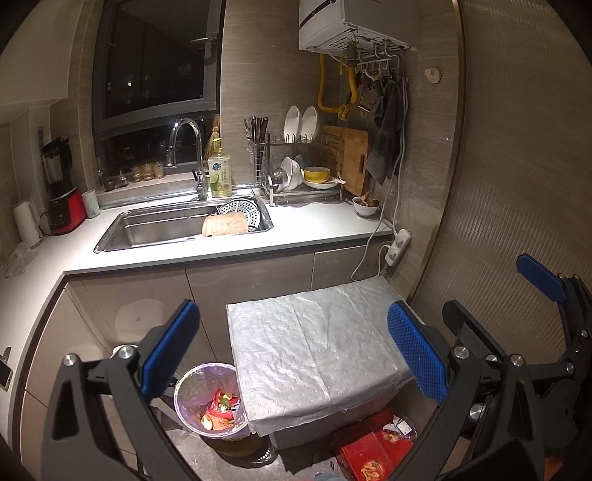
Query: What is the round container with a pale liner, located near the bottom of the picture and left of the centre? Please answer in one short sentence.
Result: It is a trash bin lined with a plastic bag.
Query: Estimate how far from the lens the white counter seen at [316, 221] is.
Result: roughly 0.900m
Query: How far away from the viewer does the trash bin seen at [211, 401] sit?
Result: roughly 0.663m
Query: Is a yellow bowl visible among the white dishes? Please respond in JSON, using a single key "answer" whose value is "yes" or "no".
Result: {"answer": "yes"}
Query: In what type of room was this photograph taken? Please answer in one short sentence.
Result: The photograph was taken in a kitchen.
